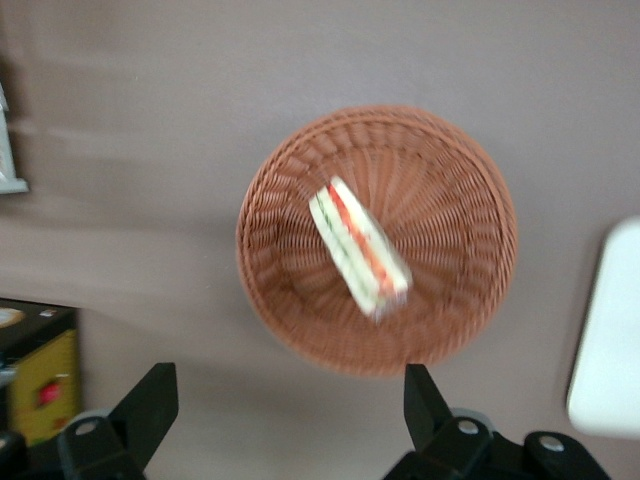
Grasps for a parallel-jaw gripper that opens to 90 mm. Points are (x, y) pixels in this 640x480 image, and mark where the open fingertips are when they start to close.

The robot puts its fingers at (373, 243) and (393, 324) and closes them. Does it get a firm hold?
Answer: No

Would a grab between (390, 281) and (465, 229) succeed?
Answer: No

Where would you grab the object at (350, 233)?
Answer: [[340, 291], [412, 255]]

